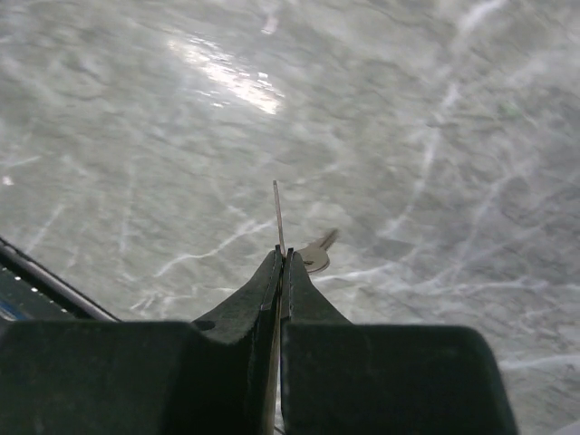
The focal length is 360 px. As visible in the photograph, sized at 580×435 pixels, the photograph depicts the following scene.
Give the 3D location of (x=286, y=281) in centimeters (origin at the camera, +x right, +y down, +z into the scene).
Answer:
(-0.3, 2.0, 10.8)

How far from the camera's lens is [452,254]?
0.188 metres

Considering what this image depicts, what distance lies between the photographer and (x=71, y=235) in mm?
293

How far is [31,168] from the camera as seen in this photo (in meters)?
0.274

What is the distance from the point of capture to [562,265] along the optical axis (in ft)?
0.565

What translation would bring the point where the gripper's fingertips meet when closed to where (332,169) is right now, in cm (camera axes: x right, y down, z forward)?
(2.4, -4.3, 4.2)

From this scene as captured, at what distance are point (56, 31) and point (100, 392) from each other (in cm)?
25.7

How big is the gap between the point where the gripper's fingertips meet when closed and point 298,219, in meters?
0.065

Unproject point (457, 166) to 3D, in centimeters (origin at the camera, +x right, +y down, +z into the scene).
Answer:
(7.7, -2.4, 16.9)

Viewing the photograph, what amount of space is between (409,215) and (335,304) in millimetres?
79

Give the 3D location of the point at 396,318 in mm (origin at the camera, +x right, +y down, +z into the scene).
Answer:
(61, 63, 218)

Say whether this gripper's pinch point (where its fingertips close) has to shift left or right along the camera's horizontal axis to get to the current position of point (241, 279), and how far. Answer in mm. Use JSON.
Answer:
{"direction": "left", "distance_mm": 33}

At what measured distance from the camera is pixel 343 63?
0.548 feet

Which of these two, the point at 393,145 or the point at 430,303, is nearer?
the point at 393,145

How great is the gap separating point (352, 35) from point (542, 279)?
0.499ft

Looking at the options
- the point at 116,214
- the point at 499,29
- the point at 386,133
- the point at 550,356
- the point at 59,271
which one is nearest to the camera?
the point at 499,29

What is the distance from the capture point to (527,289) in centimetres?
18.3

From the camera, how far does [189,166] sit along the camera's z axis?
8.74 inches

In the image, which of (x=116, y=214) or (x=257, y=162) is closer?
(x=257, y=162)

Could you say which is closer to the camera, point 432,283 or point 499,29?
point 499,29

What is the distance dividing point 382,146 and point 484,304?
10.5 centimetres

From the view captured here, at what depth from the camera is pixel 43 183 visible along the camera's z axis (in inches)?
10.90

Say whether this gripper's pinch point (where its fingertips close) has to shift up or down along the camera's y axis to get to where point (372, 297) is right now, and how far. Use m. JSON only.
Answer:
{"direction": "down", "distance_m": 0.032}

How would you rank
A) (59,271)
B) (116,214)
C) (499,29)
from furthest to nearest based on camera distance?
(59,271)
(116,214)
(499,29)

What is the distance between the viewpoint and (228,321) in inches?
3.04

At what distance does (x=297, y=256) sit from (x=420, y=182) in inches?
3.23

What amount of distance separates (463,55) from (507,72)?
19 millimetres
